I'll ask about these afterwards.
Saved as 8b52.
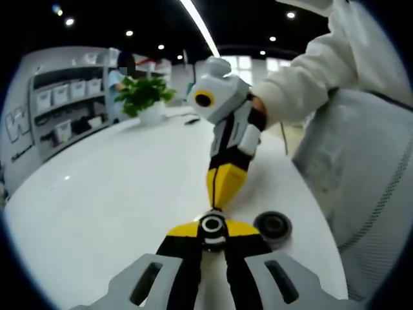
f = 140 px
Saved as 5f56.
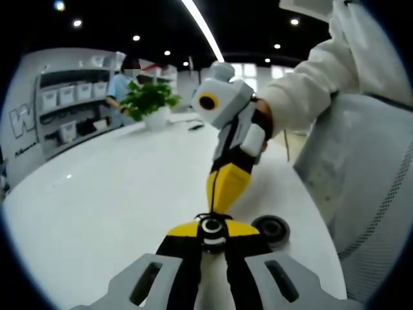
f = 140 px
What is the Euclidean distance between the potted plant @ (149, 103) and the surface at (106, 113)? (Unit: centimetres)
248.4 centimetres.
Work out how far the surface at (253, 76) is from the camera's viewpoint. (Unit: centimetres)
426.4 centimetres.
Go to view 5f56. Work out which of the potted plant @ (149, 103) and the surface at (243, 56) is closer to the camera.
The potted plant @ (149, 103).
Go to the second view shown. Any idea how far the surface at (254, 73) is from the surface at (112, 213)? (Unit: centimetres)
548.6 centimetres.
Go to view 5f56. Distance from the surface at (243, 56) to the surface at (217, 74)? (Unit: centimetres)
551.3 centimetres.
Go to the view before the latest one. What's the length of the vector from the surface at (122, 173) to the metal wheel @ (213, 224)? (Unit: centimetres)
23.3 centimetres.
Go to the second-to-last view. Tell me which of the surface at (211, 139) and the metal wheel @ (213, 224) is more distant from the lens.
The surface at (211, 139).
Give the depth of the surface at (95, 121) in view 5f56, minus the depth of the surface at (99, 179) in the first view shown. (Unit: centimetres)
172.9 centimetres.
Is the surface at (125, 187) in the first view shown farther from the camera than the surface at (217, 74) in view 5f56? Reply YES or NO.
YES.
